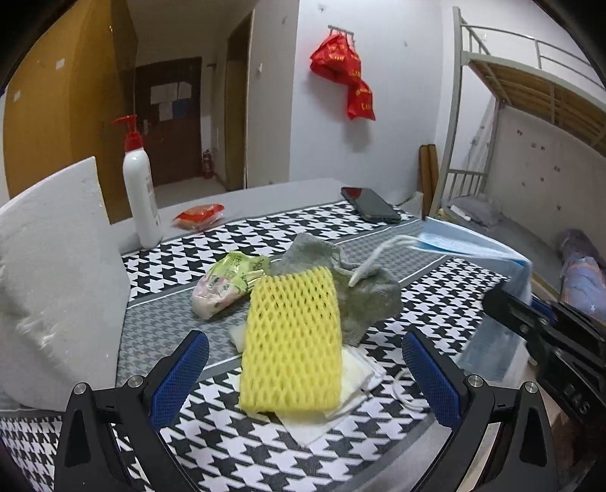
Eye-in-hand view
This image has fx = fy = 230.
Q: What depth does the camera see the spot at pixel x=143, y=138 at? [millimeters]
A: It's about 2480 mm away.
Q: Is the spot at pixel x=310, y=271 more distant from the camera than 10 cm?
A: Yes.
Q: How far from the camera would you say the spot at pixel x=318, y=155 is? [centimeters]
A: Roughly 135.8 cm from the viewpoint.
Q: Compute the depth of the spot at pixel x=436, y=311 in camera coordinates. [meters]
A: Depth: 0.223 m.
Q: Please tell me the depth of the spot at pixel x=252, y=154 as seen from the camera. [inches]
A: The depth is 69.4 in.
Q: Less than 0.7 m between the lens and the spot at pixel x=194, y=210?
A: Yes.
